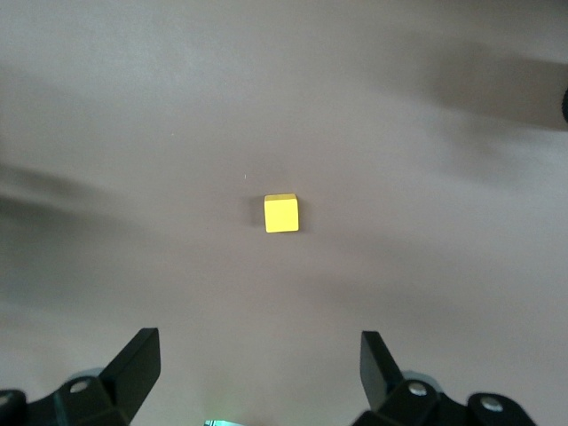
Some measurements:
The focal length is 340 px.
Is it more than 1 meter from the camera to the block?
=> nope
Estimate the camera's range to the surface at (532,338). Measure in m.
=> Its depth is about 0.620 meters.
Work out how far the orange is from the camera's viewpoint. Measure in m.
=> I'd need a view that shows the orange, and this one doesn't.
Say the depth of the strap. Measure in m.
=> I don't see the strap anywhere in the frame.
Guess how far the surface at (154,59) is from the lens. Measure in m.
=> The surface at (154,59) sits about 0.513 meters away.
